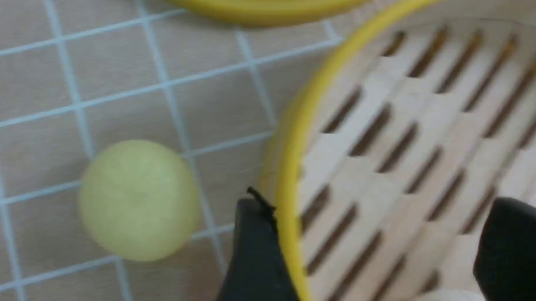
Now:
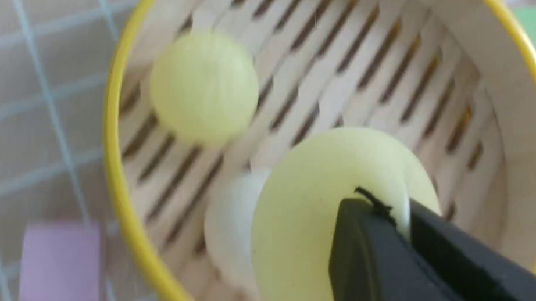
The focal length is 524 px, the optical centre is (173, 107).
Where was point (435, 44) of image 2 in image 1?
out of view
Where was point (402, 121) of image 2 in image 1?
out of view
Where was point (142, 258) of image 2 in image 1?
out of view
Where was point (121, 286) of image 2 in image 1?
out of view
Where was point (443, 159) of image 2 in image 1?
out of view
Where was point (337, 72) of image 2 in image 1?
out of view
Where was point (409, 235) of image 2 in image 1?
on the gripper
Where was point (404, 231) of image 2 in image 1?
on the gripper
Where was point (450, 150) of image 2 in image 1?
out of view
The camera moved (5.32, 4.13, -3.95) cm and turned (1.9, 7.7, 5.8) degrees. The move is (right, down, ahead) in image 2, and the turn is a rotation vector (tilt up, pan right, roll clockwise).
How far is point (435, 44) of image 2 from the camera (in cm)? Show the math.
Match in image 1: out of view, so can't triangulate
Depth ≈ 30.5 cm
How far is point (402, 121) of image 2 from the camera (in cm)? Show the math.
Match in image 1: out of view, so can't triangulate
Depth ≈ 29.2 cm
